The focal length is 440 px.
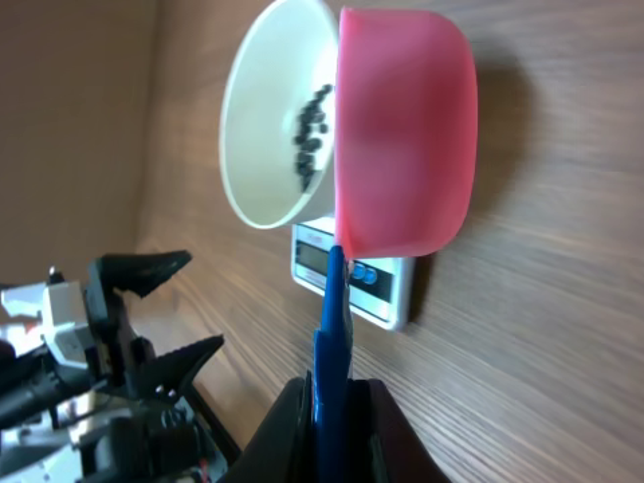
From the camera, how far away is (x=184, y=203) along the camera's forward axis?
0.77 m

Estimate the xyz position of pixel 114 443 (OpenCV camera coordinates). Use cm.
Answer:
(-24.4, 23.8, 52.0)

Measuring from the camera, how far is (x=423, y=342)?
0.33 m

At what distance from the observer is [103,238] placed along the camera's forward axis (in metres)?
0.99

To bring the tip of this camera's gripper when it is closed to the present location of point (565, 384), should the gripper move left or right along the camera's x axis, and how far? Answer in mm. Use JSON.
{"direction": "right", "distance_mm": 137}

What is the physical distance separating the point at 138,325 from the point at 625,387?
96.2 cm

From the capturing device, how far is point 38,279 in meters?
0.94

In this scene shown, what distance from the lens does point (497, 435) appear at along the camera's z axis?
0.28 metres

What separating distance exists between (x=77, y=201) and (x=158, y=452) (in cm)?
61.2

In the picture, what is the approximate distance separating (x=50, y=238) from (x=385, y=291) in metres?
0.86

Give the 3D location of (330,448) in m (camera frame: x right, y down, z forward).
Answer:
(0.002, 0.035, 0.073)

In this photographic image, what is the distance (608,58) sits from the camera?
0.23m

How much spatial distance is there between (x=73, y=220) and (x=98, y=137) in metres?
0.19

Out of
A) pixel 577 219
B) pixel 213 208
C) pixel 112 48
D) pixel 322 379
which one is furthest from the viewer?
pixel 112 48

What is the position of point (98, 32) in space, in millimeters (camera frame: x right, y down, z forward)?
(-453, -424, 895)

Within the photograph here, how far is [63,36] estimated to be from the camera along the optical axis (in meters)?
0.86

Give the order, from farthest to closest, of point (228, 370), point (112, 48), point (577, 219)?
point (112, 48)
point (228, 370)
point (577, 219)

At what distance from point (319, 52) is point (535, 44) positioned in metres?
0.16

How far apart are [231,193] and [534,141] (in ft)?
0.77

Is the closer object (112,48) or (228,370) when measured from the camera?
(228,370)

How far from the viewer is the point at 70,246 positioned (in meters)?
0.96

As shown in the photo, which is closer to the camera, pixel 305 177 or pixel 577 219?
pixel 577 219

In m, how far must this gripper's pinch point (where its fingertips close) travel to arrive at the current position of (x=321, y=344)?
0.02

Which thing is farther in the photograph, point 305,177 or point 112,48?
point 112,48

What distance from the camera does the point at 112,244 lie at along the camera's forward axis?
3.303ft

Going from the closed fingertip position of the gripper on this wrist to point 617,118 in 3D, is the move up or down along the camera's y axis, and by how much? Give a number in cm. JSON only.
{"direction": "up", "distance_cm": 10.1}

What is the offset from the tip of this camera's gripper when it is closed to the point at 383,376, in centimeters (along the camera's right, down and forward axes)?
(4.8, 7.8, 26.8)
